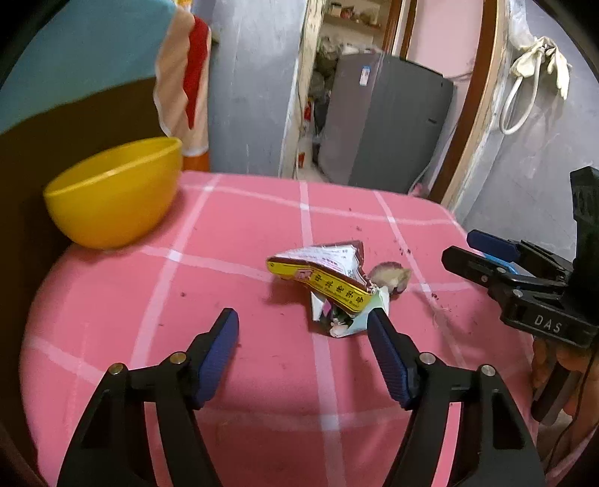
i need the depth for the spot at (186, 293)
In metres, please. 0.135 m
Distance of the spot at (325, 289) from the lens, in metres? 0.133 m
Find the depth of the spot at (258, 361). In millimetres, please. 116 mm
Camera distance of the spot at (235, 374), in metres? 0.107 m
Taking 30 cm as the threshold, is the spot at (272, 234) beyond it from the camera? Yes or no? no
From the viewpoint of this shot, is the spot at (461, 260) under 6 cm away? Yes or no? no
